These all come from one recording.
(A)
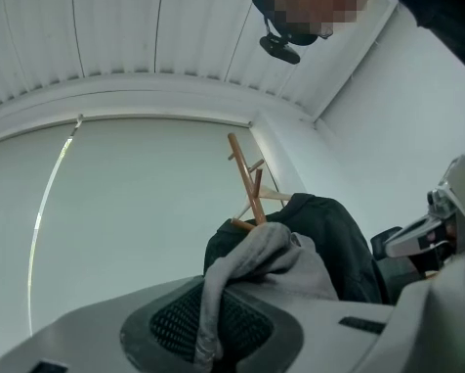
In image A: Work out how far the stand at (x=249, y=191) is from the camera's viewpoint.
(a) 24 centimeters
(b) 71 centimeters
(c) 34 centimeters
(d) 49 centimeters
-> d
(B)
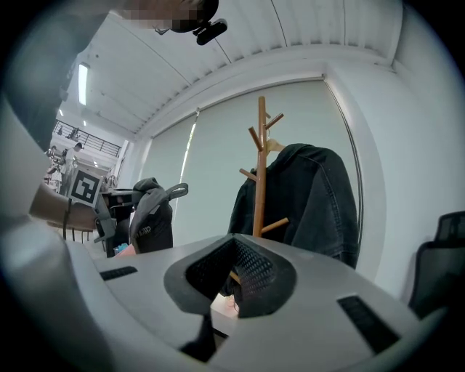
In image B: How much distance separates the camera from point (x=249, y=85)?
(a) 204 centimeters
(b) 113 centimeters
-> b
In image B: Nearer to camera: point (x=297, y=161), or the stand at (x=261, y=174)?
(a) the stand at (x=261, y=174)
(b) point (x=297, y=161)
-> b
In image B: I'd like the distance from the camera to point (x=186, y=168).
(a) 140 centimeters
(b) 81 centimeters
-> a
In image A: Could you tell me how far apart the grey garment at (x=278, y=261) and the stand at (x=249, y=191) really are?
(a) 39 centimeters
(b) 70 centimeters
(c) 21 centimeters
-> a
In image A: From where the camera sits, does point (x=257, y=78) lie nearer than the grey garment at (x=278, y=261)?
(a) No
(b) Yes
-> a
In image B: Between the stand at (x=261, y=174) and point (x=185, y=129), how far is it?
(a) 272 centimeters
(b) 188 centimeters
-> b
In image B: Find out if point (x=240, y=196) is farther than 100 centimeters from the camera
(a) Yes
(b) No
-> b
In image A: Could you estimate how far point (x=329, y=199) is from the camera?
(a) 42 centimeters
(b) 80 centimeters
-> a
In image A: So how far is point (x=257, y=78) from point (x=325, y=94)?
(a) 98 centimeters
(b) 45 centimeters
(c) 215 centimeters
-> a
